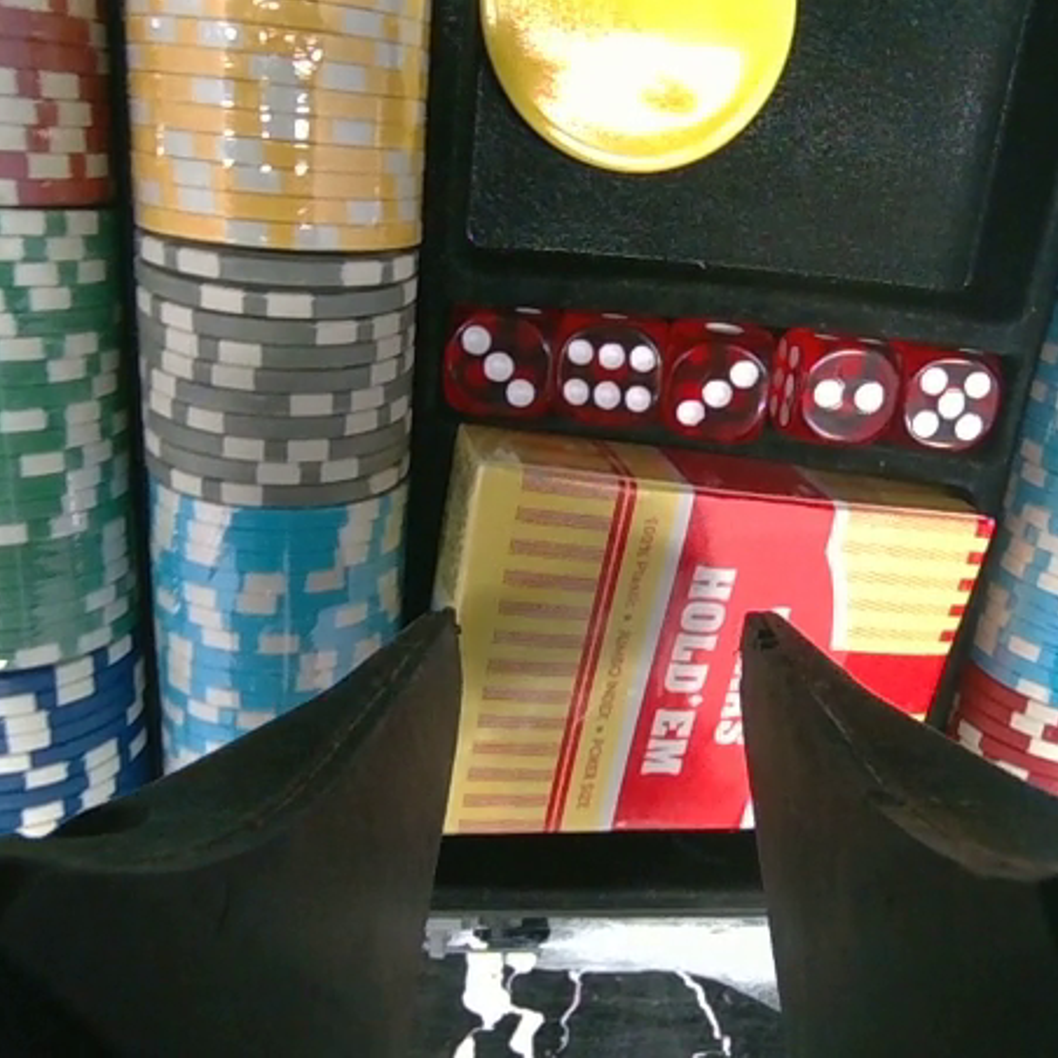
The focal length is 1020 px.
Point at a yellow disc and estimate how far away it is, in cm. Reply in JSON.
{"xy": [640, 22], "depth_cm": 15.7}
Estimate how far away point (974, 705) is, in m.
0.188
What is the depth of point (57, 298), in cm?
13.7
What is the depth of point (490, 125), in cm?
16.4
